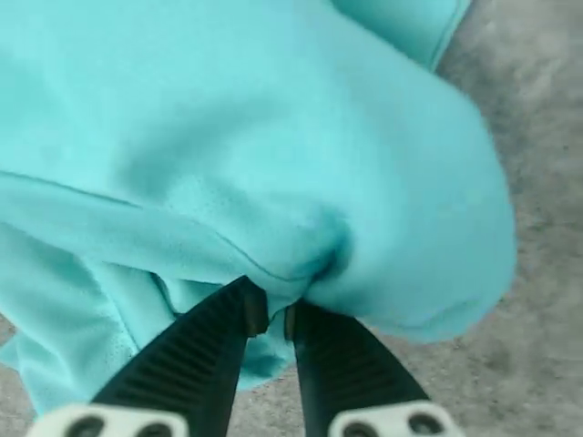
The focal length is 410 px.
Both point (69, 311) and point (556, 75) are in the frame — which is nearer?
point (556, 75)

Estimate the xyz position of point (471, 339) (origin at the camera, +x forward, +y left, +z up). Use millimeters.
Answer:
(151, -63, -44)

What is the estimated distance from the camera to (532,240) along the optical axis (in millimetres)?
128

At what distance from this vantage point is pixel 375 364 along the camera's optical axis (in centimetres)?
9.2

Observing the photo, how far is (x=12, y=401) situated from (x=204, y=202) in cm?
16.0

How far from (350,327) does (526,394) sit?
104 millimetres

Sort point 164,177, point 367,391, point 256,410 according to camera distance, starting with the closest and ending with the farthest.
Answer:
point 367,391, point 164,177, point 256,410

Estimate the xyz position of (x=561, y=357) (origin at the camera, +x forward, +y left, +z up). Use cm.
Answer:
(15.2, -9.7, -5.1)

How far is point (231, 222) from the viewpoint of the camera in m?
0.118

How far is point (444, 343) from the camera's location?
15.3 cm

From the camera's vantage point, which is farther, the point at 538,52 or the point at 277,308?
the point at 277,308

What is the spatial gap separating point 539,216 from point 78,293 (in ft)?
0.498

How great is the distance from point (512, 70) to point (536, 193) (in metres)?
0.037

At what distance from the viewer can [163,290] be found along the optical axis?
144 millimetres

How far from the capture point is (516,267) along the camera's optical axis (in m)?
0.133

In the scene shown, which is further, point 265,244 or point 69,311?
point 69,311

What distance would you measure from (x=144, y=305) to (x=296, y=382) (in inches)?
2.78

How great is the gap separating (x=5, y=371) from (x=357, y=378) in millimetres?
173

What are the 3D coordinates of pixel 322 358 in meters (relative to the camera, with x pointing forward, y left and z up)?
(0.096, -0.005, -0.033)

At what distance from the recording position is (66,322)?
14.4 centimetres

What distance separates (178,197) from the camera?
0.385 ft

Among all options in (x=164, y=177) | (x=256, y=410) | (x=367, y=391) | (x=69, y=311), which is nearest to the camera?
(x=367, y=391)

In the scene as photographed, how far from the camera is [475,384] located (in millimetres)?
163
